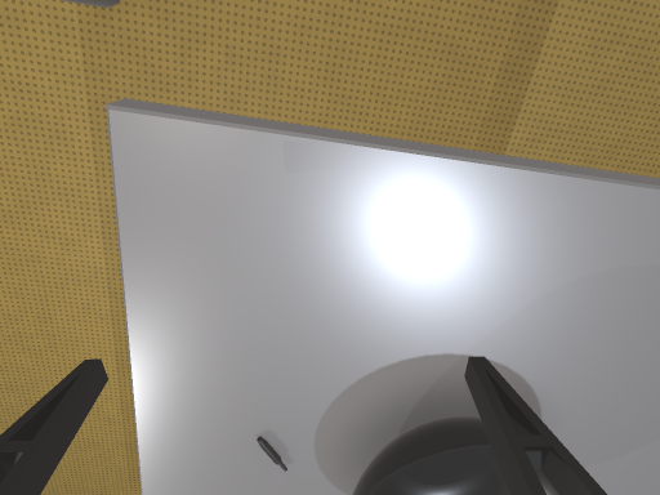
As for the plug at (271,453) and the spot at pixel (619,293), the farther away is the plug at (271,453).
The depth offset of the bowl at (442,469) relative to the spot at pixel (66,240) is -688 mm.
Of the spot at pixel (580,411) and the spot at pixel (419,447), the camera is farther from the spot at pixel (580,411).
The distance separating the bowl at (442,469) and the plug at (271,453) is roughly 157 mm.
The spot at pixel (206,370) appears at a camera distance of 300 mm.
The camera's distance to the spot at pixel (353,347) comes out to 298 mm.
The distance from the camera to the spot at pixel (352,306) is 280 mm.
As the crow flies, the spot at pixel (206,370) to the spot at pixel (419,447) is 162 mm.
